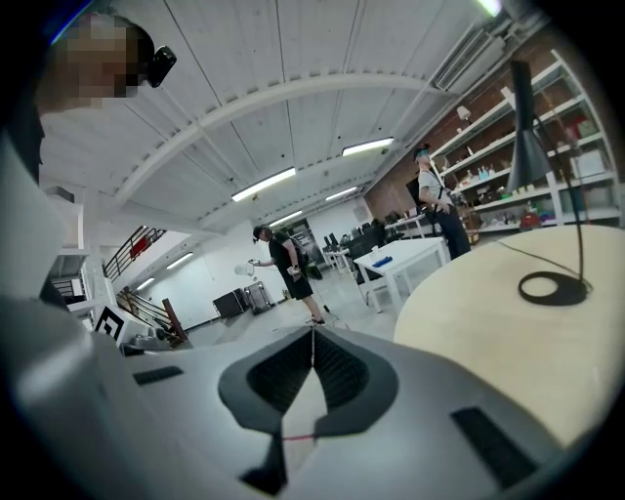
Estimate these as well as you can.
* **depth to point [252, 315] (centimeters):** 385
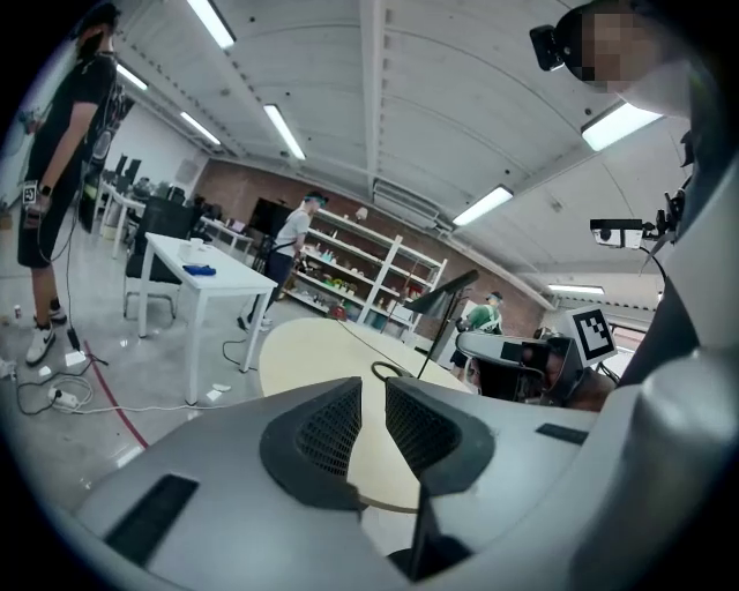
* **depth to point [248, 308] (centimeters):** 205
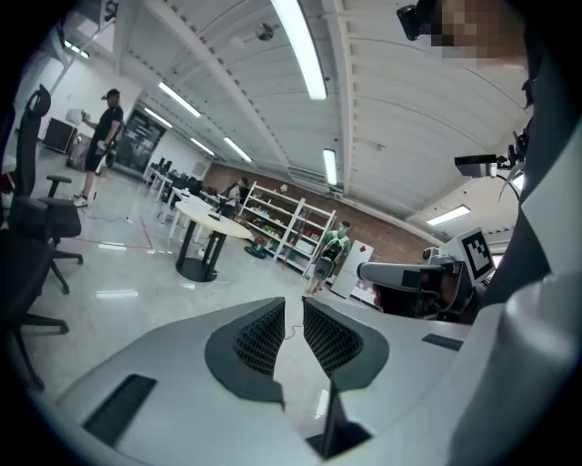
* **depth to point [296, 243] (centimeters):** 374
